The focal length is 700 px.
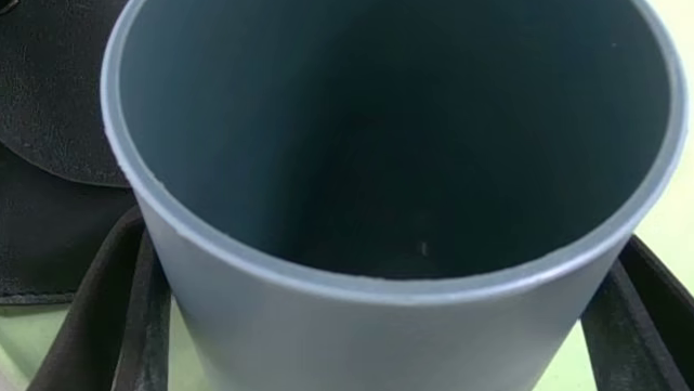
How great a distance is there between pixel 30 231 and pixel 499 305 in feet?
0.464

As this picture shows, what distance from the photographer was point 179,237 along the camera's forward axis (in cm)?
7.7

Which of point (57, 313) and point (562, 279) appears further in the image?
point (57, 313)

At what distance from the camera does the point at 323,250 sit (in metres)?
0.168

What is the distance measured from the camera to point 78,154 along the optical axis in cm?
17.3

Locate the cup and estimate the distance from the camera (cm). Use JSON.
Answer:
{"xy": [380, 210], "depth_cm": 16.1}

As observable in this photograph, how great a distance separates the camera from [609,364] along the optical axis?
10.5cm

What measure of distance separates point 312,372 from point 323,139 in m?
0.069

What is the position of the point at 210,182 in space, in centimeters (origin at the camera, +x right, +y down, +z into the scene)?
(-2.5, -0.2, 12.8)

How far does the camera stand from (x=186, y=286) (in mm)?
87

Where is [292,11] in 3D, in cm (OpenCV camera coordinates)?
(-0.9, -3.1, 12.0)

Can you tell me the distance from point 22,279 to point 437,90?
0.380ft

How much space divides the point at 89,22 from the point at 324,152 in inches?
3.58

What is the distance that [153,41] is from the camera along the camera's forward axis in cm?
9.8

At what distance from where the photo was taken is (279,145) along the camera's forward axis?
5.52 inches

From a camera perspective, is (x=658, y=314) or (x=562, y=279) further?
(x=658, y=314)

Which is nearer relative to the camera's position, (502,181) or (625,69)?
(625,69)

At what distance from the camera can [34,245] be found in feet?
0.571
